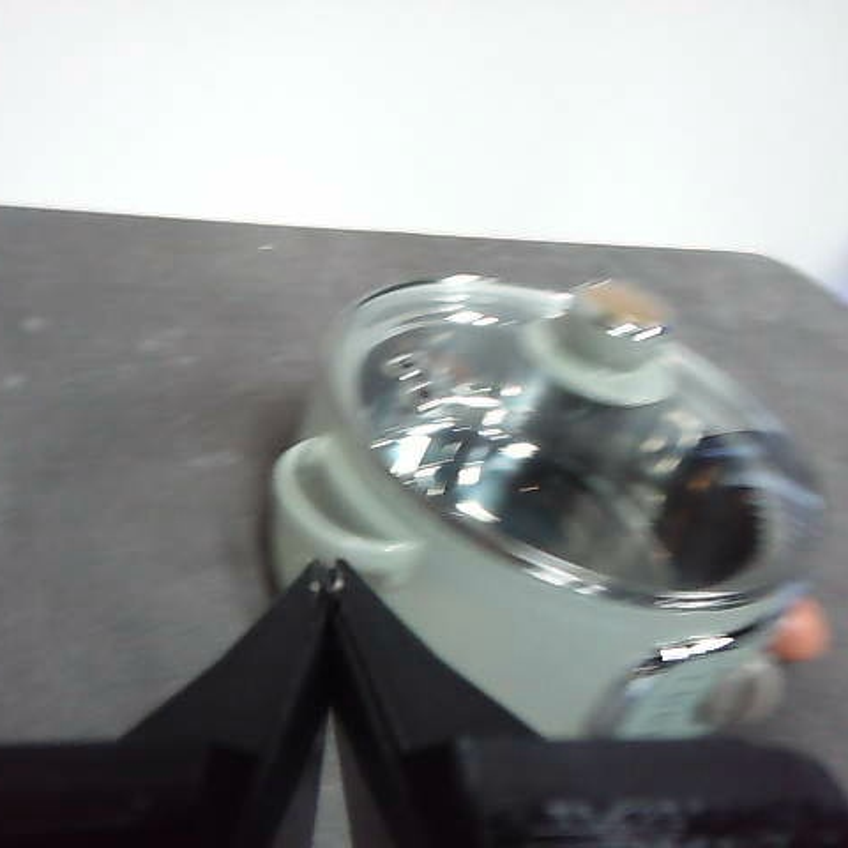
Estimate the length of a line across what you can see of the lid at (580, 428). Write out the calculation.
Physical size ≈ 23.0 cm
Opposite edges: (370, 298), (797, 562)
Apparent size = √((797 − 370)² + (562 − 298)²) = 502 px
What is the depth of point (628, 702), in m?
0.311
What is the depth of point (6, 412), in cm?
49.2
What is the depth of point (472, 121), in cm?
80.3
